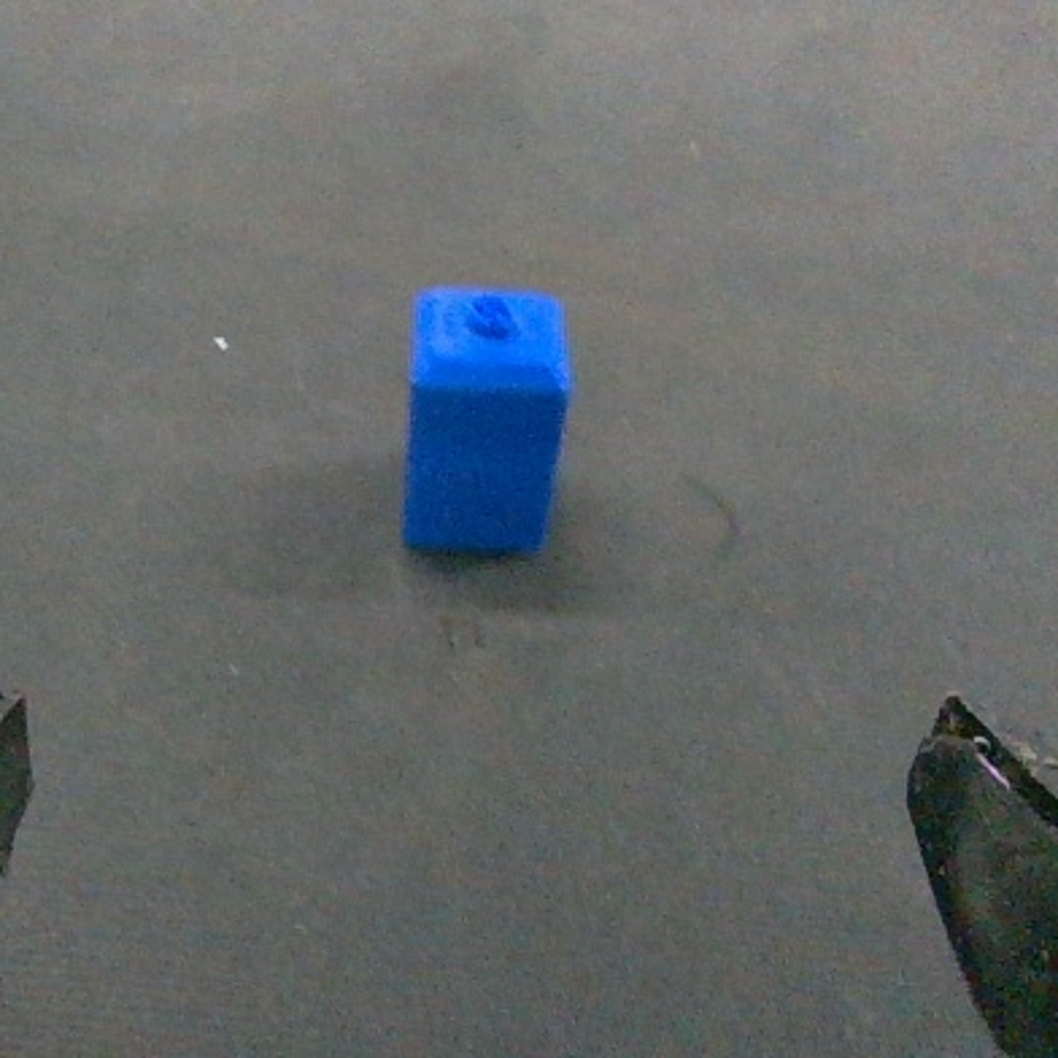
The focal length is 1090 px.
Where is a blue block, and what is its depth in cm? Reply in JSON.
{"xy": [489, 422], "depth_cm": 30.8}
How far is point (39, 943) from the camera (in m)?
0.25
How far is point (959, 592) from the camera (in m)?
0.34
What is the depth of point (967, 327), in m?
0.44
